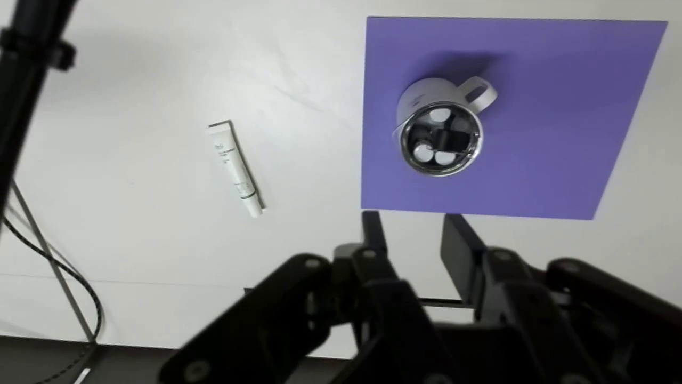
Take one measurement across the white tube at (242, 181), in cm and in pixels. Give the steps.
Real size: about 14.4 cm
Opposite edges: (218, 123), (258, 216)
Size in pixels = sqrt((258 - 218)^2 + (216 - 123)^2) = 101 px
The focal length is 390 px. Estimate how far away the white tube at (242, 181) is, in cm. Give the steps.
Depth = focal length * real size / size in pixels = 390 * 14.4 / 101 = 55.6 cm
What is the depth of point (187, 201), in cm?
59.6
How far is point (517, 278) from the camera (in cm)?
11.5
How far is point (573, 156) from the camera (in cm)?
50.7
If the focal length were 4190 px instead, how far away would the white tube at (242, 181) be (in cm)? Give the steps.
Depth = focal length * real size / size in pixels = 4190 * 14.4 / 101 = 597.4 cm
